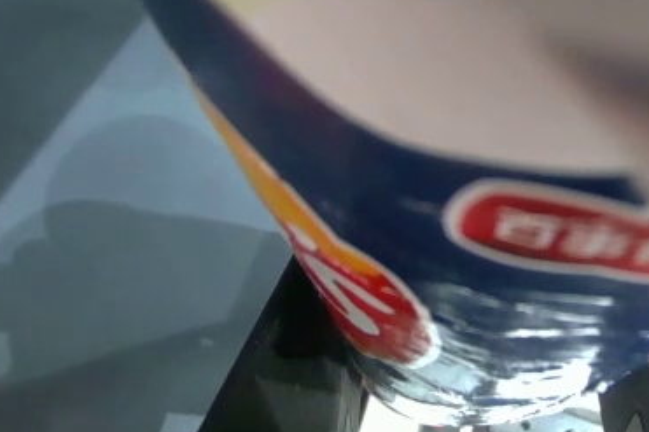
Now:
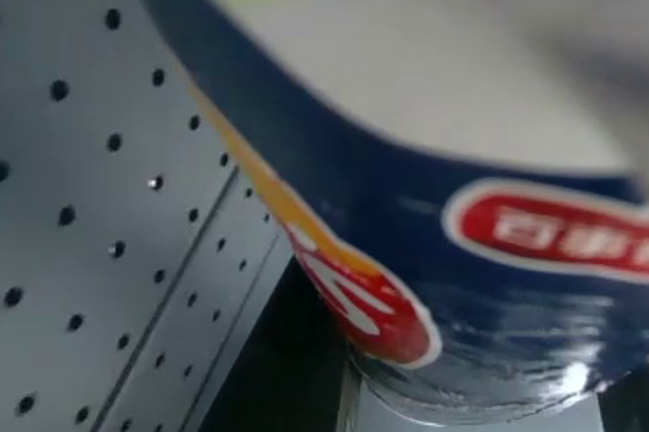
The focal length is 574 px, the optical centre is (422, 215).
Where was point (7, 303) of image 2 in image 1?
out of view
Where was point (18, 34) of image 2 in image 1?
out of view
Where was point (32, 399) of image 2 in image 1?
out of view
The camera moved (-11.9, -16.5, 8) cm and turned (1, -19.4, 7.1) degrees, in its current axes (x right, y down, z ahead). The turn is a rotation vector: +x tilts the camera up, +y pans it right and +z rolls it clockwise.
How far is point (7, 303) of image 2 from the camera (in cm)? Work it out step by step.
Match in image 1: out of view, so can't triangulate
Depth ≈ 14.4 cm
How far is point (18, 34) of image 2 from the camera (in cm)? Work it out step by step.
Match in image 1: out of view, so can't triangulate
Depth ≈ 12.8 cm
